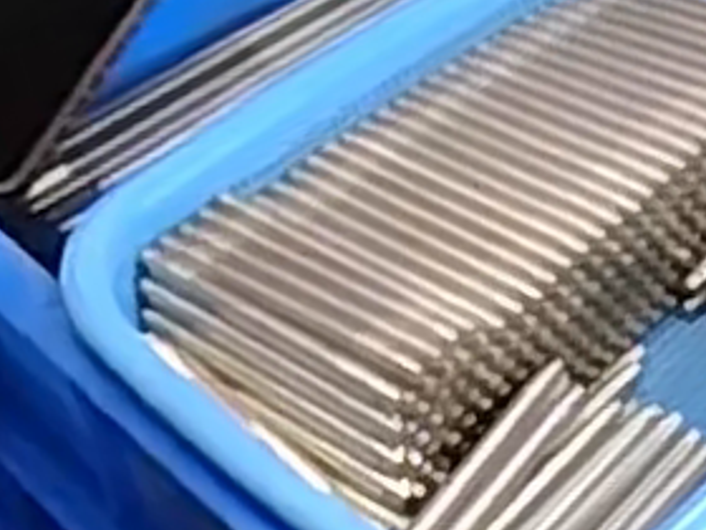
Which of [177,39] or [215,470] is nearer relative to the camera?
[215,470]

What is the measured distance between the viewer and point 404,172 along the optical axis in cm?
52.4

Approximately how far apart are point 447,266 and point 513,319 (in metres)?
0.025

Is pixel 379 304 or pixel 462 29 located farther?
pixel 462 29

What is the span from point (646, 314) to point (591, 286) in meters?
0.032

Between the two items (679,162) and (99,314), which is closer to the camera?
(99,314)

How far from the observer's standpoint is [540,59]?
565 millimetres

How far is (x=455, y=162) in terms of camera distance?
52.7cm

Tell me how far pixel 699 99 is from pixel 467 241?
0.102 meters

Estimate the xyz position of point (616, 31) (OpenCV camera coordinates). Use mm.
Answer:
(90, -80, 570)

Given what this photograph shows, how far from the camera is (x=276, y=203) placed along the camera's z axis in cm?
50.8

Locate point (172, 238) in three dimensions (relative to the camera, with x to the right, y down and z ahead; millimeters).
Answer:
(-51, -8, 486)

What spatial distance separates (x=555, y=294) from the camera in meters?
0.490

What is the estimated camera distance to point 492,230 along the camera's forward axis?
502mm

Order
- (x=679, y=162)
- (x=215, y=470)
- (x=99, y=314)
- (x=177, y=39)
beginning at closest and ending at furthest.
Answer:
(x=215, y=470) → (x=99, y=314) → (x=679, y=162) → (x=177, y=39)

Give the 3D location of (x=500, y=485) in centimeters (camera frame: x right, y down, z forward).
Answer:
(4.0, 6.1, 45.9)

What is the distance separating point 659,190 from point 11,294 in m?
0.195

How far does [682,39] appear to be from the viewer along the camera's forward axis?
56.0 cm

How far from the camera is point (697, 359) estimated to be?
1.695 feet

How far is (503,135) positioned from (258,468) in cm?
17.0

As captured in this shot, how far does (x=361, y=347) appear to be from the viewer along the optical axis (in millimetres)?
456

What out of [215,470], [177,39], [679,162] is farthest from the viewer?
[177,39]
